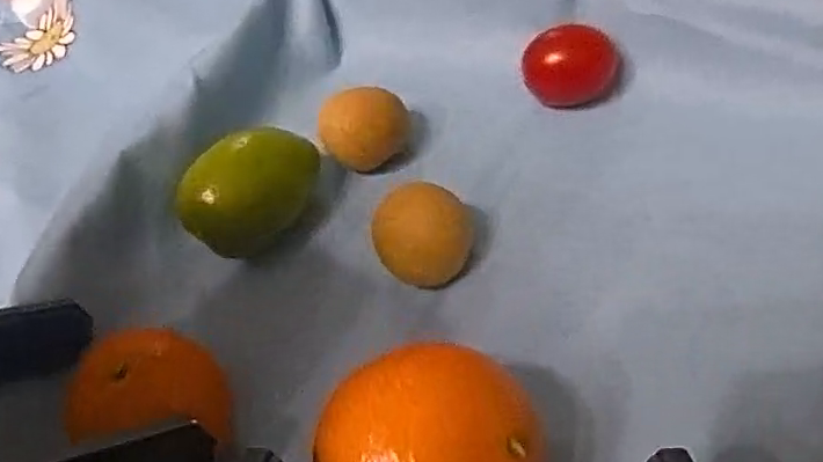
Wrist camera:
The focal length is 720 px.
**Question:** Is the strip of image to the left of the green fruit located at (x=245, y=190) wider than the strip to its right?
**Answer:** no

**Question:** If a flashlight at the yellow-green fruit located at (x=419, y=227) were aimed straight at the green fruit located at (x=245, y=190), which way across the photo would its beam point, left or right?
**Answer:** left

